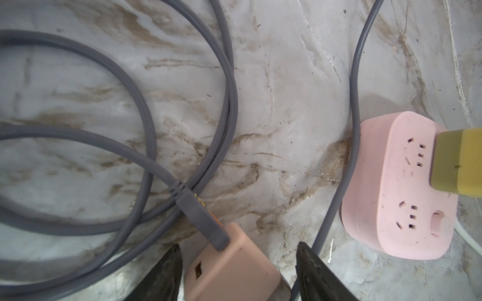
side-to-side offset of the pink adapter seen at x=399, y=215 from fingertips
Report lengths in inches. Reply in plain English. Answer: Lining my fingers up with the pink adapter seen at x=399, y=215 takes a sideways move of 4 in to the right.
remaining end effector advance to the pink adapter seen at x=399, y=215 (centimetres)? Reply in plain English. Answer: In the gripper's forward direction, the gap from the tips to the pink adapter seen at x=399, y=215 measures 2 cm.
